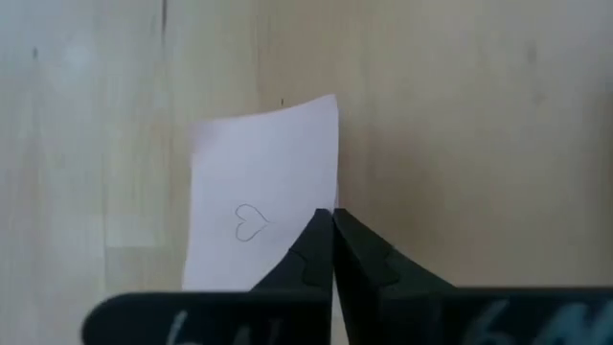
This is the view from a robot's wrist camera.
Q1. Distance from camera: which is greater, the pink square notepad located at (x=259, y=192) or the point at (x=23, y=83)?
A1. the point at (x=23, y=83)

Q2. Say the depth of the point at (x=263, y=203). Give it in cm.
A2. 13.0 cm

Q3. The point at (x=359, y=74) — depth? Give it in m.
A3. 0.128 m

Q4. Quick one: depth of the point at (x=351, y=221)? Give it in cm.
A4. 9.2 cm

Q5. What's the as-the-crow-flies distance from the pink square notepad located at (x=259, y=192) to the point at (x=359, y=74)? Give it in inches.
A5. 2.6 in

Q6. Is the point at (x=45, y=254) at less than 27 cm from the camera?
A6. yes

